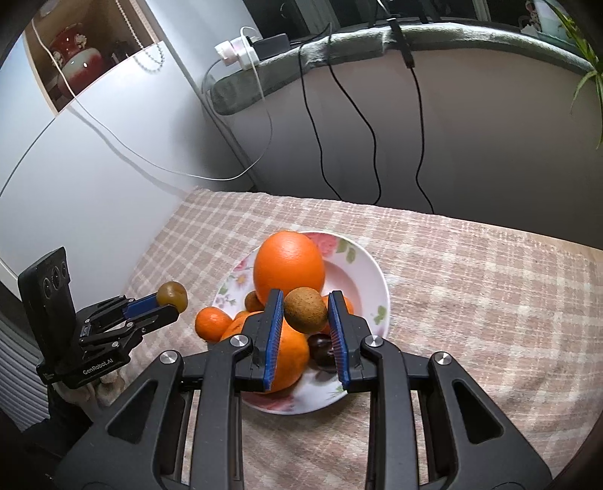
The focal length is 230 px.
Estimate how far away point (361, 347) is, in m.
0.077
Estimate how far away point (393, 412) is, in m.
0.046
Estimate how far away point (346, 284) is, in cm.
21.1
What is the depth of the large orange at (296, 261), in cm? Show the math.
Physical size ≈ 6.2 cm
Edges: (253, 271), (322, 256)
Apparent size = sqrt((322 - 253)^2 + (271 - 256)^2) = 71 px
Depth = focal length * physical size / apparent size = 230 * 6.2 / 71 = 20.1 cm
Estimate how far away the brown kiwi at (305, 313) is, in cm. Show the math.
Physical size ≈ 2.7 cm
Edges: (304, 286), (307, 335)
Apparent size = sqrt((307 - 304)^2 + (335 - 286)^2) = 49 px
Depth = focal length * physical size / apparent size = 230 * 2.7 / 49 = 12.7 cm
